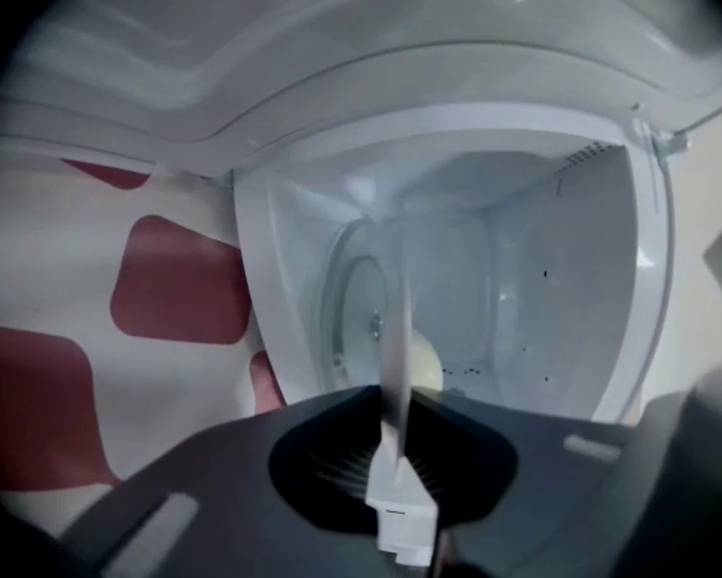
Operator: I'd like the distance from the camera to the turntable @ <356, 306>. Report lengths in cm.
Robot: 19.5
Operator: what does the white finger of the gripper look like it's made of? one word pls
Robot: plastic
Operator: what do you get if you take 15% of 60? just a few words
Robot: It's 9
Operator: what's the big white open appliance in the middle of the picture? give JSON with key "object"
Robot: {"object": "microwave"}
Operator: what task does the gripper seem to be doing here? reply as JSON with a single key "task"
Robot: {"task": "putting a pale yellow object into a microwave or taking it out"}
